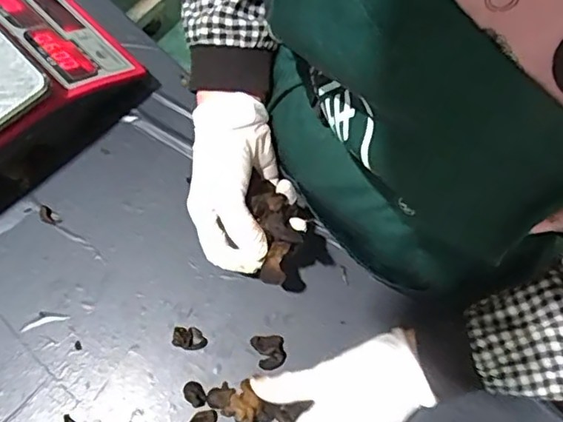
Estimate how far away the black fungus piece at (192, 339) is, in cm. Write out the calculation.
Opposite edges: (171, 340), (207, 341)
Physical size ≈ 3.2 cm
Size in the image = sqrt((207 - 171)^2 + (341 - 340)^2) = 36 px
Focal length ≈ 570 px
Depth = focal length * physical size / size in the image = 570 * 3.2 / 36 = 50.7 cm
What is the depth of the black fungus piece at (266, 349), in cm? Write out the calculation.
Opposite edges: (249, 342), (284, 342)
Physical size ≈ 3.0 cm
Size in the image = 284 - 249 = 35 px
Depth = focal length * physical size / size in the image = 570 * 3.0 / 35 = 48.9 cm
